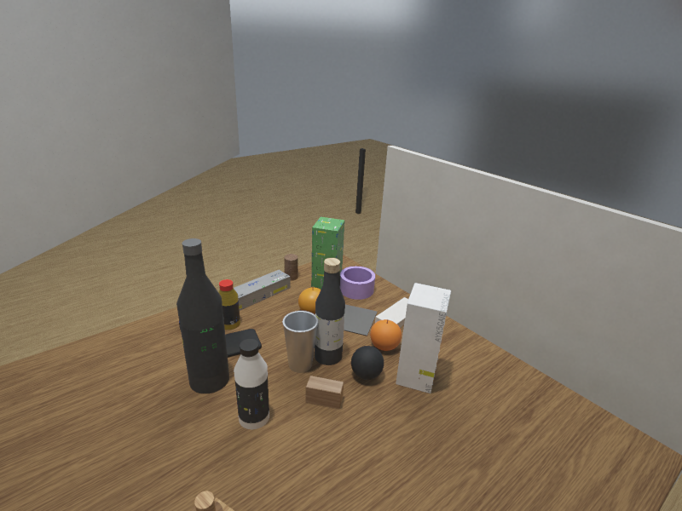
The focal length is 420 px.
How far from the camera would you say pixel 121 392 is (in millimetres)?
796

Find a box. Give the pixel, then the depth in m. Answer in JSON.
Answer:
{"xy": [422, 336], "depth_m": 0.776}

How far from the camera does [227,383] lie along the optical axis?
82.7 cm

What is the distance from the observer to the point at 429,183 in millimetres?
1234

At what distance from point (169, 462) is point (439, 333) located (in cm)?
49.6

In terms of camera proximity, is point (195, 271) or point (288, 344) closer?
point (195, 271)

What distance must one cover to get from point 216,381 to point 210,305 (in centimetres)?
16.7

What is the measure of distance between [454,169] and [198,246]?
2.448 ft

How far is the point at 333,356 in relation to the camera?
2.879 ft

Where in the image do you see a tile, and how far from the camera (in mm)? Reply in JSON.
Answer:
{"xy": [358, 319], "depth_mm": 1029}

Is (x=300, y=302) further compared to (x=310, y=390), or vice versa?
(x=300, y=302)

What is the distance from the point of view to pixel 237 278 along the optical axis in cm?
287.7

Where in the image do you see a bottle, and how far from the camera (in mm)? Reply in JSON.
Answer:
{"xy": [330, 316], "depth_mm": 828}

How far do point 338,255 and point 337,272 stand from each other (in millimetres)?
277

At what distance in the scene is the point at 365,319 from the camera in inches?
40.54

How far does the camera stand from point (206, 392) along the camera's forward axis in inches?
31.47

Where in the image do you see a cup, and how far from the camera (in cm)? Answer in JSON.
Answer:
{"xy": [300, 340], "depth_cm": 81.3}

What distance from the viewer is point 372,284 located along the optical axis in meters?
1.11

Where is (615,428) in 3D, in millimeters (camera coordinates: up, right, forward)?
(-316, 500, 772)

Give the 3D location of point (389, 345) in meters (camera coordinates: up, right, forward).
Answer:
(-0.192, 0.103, 0.904)

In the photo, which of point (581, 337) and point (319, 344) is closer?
point (319, 344)
